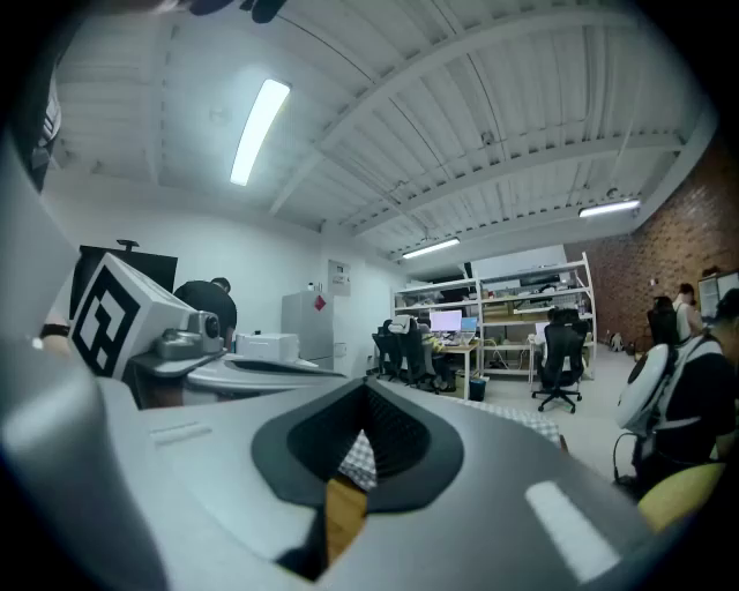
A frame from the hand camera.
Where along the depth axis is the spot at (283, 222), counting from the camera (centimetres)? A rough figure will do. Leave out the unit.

258

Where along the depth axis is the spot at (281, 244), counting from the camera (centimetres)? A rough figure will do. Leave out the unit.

250

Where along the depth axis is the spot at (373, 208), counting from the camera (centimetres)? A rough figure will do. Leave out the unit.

261

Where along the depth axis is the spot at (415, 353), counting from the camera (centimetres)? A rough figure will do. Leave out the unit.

205

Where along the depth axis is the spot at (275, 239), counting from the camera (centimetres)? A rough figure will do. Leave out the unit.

244

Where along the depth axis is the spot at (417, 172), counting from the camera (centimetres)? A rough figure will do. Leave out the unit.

201

